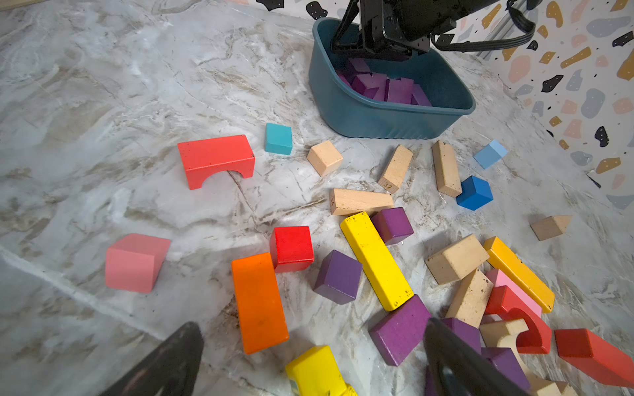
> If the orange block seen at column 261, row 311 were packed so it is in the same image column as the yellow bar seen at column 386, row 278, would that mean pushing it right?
Yes.
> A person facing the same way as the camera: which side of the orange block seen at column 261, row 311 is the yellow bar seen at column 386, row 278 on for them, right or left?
Right.
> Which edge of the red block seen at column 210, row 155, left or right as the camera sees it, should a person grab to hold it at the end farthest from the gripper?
Left.
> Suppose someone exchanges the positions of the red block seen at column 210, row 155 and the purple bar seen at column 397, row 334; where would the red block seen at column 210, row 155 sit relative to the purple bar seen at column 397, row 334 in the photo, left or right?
Right.
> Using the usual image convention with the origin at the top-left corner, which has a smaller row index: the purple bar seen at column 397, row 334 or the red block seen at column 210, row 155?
The red block.
